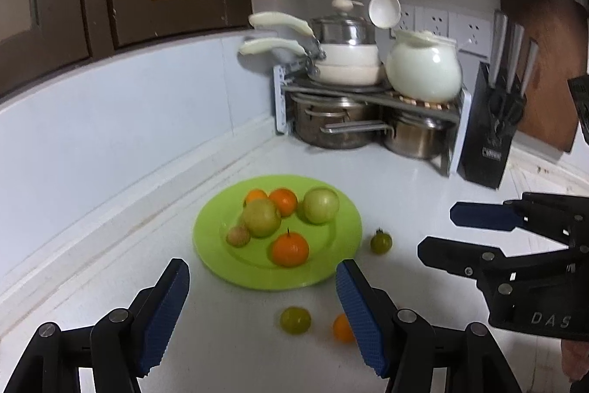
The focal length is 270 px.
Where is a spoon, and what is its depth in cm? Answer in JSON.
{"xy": [385, 6], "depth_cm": 40.7}
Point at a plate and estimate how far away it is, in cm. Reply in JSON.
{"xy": [247, 267], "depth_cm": 29.9}
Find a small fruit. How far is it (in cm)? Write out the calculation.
Position in the image: (283, 198)
Opposite edges: (277, 189), (293, 212)
Size in the image = √((293 − 277)² + (212 − 189)²) = 28 px
Physical size ≈ 3.9 cm
Depth = focal length × physical size / size in the image = 270 × 3.9 / 28 = 37.6 cm
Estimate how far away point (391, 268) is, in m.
0.29
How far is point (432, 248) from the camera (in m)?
0.13
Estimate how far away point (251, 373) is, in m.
0.21
